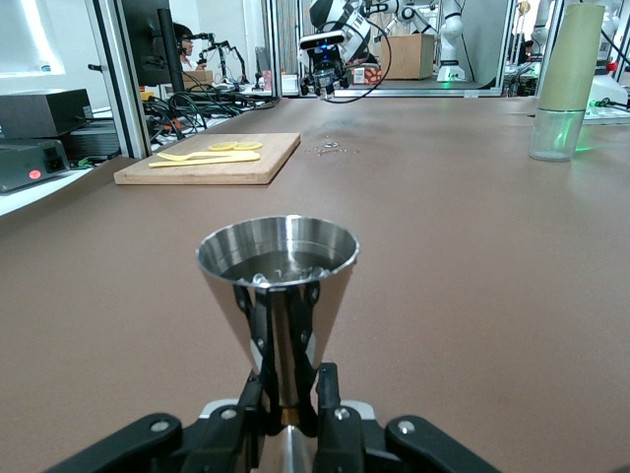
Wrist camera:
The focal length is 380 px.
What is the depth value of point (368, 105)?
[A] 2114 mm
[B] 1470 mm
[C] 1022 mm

B

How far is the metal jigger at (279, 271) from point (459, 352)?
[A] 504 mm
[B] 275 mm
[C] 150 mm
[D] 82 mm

C

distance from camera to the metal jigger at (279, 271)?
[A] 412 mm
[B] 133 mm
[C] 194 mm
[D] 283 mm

B

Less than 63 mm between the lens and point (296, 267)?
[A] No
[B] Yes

A

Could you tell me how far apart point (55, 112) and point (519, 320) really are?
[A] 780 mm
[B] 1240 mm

A

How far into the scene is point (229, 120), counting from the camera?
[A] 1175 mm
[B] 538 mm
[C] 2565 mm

A

